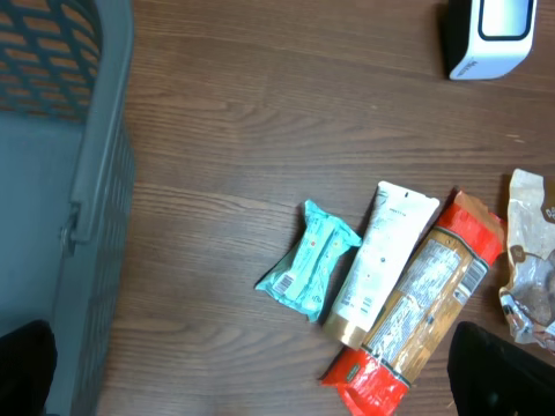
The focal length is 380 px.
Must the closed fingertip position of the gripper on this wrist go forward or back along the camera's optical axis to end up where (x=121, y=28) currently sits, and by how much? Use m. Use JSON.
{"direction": "forward", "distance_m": 0.097}

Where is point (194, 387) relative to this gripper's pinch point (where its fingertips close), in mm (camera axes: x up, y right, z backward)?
(-179, -90, -340)

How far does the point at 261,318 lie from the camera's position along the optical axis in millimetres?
460

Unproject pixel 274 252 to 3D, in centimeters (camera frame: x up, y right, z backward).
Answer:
(-5.6, -0.5, -47.3)

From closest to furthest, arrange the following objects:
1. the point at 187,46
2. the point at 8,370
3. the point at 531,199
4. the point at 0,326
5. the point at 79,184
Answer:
the point at 8,370
the point at 79,184
the point at 0,326
the point at 187,46
the point at 531,199

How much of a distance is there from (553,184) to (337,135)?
30.4cm

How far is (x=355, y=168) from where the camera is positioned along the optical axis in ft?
1.667

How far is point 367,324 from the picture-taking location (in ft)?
1.440

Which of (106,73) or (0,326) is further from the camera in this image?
(0,326)

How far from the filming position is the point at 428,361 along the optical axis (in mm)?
492

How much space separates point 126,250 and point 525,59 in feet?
2.046

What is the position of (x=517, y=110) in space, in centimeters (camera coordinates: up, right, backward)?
(14.0, 34.2, -56.4)

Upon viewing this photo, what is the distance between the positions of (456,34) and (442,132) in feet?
0.428

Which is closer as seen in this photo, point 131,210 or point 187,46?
point 131,210

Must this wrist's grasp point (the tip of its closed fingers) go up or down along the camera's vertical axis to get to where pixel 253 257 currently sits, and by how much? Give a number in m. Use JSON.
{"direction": "down", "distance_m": 0.027}

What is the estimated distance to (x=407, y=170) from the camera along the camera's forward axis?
1.709 feet

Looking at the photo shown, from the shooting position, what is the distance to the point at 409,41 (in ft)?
1.800

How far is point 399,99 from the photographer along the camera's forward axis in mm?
533

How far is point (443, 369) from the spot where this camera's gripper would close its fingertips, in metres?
0.049

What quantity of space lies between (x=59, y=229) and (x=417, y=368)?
454mm

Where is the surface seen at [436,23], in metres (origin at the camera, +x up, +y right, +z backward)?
(0.267, 0.228, -0.560)

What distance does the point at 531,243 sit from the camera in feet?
1.683

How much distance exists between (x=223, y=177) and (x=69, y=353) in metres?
0.310

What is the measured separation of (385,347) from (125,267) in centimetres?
32.1

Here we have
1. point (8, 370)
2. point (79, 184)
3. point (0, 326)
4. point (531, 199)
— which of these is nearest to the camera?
point (8, 370)

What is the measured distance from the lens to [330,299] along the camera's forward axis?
1.561ft

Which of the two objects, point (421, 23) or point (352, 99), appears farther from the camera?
point (421, 23)
